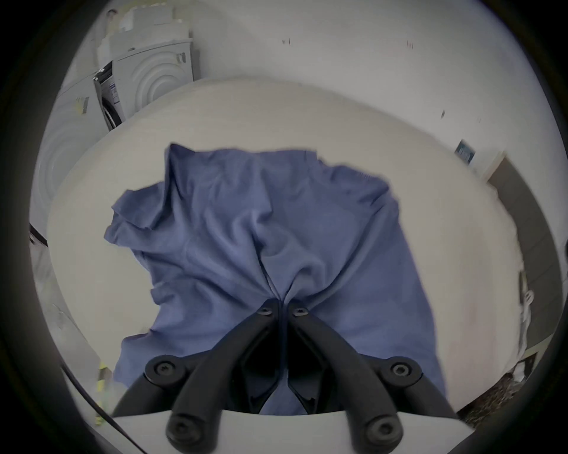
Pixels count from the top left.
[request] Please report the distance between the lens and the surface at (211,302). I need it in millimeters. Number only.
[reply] 124
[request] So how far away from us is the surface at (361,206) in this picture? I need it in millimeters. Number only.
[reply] 203
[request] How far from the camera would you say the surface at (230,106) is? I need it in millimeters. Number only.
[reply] 366
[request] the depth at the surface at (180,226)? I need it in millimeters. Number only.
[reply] 153
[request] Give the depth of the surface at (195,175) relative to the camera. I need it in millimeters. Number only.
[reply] 201
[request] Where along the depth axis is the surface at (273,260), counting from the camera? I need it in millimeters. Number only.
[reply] 146
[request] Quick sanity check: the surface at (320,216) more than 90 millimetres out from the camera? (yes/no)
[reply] Yes
